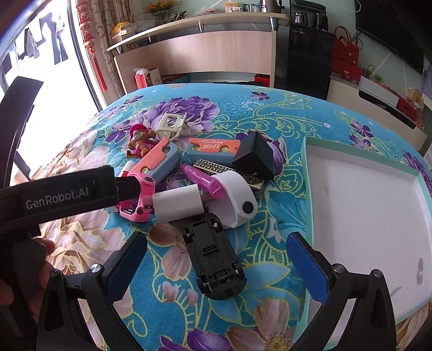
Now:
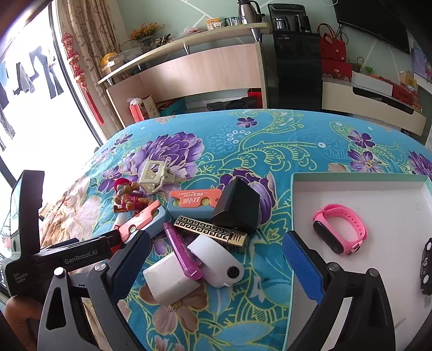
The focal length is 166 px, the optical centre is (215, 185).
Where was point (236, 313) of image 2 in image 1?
[254, 253]
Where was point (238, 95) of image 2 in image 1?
[245, 78]
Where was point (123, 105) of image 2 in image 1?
[128, 74]
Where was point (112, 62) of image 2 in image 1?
[125, 31]
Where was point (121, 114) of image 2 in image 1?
[125, 83]
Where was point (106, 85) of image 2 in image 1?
[114, 53]
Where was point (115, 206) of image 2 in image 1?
[128, 151]
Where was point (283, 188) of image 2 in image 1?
[293, 151]
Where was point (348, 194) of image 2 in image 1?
[348, 166]
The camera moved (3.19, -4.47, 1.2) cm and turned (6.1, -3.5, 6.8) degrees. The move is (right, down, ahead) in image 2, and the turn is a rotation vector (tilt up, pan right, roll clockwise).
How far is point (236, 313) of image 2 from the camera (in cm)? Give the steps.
Same point in image 1: (254, 253)
Lens distortion: too large to triangulate
Estimated depth ~ 11.5 cm
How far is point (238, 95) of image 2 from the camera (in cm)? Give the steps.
Same point in image 1: (245, 78)
Lens distortion: too large to triangulate
Estimated depth ~ 140.8 cm
